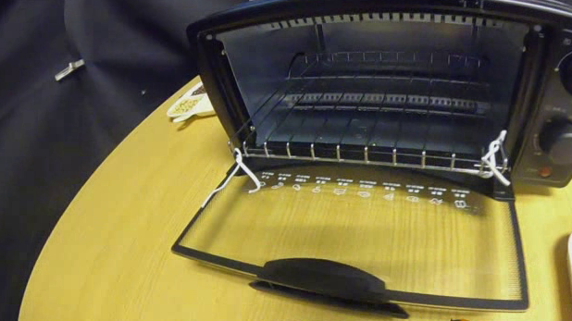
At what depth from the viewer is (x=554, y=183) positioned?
18.4 centimetres

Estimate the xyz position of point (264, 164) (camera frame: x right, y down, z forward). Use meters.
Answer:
(-0.022, 0.004, 0.298)

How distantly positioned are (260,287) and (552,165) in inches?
10.31

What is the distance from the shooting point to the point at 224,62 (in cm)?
23.7

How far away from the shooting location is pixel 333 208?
0.867ft

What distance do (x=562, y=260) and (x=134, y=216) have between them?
0.46 meters

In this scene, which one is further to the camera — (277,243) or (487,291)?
(277,243)

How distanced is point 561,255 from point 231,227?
294 mm

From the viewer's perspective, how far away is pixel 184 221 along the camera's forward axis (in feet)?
1.01

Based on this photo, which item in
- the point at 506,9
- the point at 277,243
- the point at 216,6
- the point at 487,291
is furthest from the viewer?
the point at 216,6

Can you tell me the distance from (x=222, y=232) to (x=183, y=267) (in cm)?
5.5

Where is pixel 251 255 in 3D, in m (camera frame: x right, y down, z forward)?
(-0.033, 0.090, 0.246)

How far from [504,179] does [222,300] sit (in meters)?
0.25

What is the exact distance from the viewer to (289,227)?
0.858 ft

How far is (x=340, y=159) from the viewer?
0.823 ft

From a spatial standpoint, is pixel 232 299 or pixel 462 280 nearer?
pixel 462 280

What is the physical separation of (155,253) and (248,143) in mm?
162

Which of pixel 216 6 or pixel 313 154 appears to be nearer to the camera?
pixel 313 154

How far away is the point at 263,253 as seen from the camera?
24.5cm

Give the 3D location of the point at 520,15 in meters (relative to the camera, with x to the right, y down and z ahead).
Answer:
(0.120, -0.106, 0.117)

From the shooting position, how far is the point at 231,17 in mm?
197

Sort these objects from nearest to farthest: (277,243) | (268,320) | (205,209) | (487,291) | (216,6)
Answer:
(487,291), (268,320), (277,243), (205,209), (216,6)

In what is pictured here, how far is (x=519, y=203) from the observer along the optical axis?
207 mm
